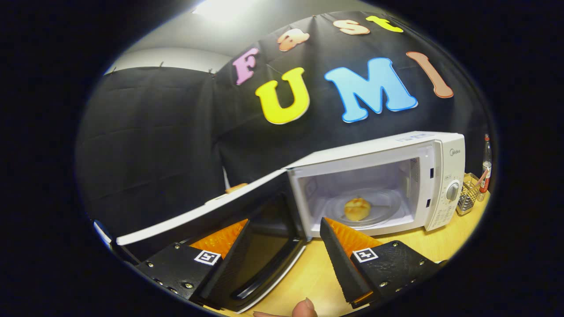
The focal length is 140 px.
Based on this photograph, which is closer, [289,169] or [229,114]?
[289,169]

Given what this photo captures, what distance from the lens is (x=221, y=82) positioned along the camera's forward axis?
89.7 centimetres

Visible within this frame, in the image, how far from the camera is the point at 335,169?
22.4 centimetres

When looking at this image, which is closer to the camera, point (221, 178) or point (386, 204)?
point (386, 204)

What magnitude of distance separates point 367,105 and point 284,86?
0.42 metres

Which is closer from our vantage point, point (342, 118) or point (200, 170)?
point (342, 118)

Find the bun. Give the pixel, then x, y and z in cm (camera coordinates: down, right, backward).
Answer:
(357,208), at (12.4, 17.2, -30.3)

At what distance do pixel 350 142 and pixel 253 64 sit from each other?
2.760 feet

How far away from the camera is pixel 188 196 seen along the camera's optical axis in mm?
765

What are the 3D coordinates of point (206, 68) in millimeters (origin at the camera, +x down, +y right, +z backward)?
(-1132, -813, -977)

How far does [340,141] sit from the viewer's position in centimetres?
55.8

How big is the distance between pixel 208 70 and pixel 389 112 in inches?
62.00

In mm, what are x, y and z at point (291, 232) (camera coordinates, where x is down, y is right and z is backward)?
(164, 11, -271)

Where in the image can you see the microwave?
(440, 176)

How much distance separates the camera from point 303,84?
589mm

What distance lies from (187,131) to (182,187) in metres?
0.44

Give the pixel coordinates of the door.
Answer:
(198,215)

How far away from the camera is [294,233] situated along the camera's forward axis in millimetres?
283

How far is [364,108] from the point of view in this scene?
46.9 centimetres

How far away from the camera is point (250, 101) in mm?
768
